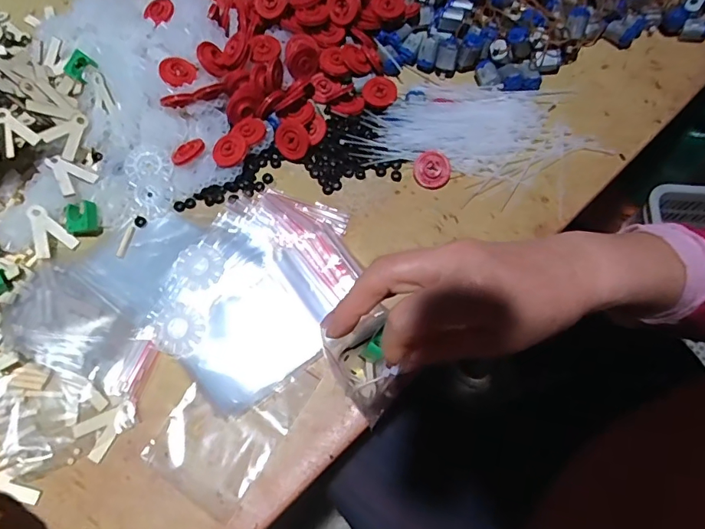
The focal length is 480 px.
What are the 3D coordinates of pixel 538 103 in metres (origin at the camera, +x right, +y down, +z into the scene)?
(0.178, -0.154, 0.456)

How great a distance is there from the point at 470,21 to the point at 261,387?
397 mm

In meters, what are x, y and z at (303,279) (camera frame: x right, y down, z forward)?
(-0.039, 0.012, 0.383)

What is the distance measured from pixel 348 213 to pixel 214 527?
0.849ft

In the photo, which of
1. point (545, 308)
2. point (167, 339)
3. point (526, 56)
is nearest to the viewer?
point (545, 308)

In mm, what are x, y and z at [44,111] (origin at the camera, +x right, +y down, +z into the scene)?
(-270, -134, 421)

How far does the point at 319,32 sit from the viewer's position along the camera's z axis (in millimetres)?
461

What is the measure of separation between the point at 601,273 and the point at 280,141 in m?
0.286

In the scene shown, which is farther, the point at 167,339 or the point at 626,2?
the point at 626,2

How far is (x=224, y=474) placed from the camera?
34.2 centimetres

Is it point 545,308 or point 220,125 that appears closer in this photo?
point 545,308

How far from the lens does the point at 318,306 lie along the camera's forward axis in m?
0.379

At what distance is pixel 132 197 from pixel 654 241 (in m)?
0.401

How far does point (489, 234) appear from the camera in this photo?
40.9 centimetres

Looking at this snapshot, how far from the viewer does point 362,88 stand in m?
0.459

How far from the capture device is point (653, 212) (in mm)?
898

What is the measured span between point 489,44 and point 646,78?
6.40 inches

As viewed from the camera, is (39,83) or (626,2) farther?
(626,2)

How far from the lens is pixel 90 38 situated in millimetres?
466

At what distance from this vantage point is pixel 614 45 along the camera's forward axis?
0.488 m

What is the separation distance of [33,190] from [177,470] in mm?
264

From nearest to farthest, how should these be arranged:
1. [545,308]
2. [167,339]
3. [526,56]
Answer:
[545,308] < [167,339] < [526,56]

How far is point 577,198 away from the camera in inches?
16.54
